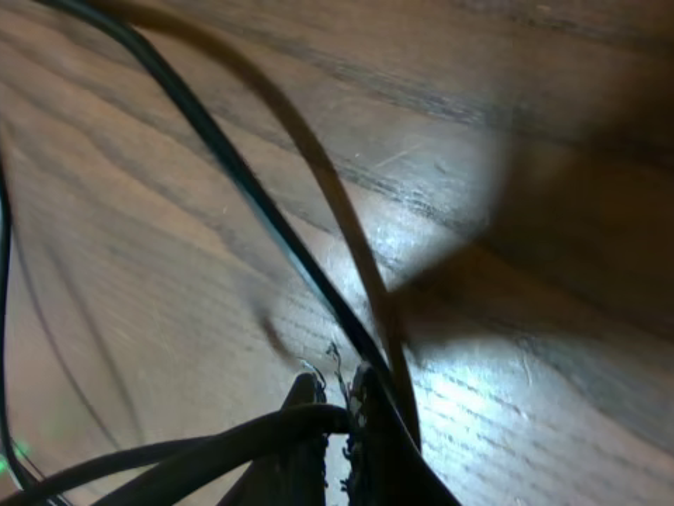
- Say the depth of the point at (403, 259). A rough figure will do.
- Roughly 9 centimetres.
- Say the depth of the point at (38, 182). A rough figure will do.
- Roughly 15 centimetres.
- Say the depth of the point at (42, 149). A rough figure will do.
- Roughly 14 centimetres.
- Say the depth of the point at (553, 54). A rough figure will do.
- Roughly 7 centimetres.
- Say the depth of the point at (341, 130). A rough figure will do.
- Roughly 9 centimetres.
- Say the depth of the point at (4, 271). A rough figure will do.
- Roughly 19 centimetres.
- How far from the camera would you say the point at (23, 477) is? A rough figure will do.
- Roughly 29 centimetres.
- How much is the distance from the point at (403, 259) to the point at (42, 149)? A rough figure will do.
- Roughly 12 centimetres.
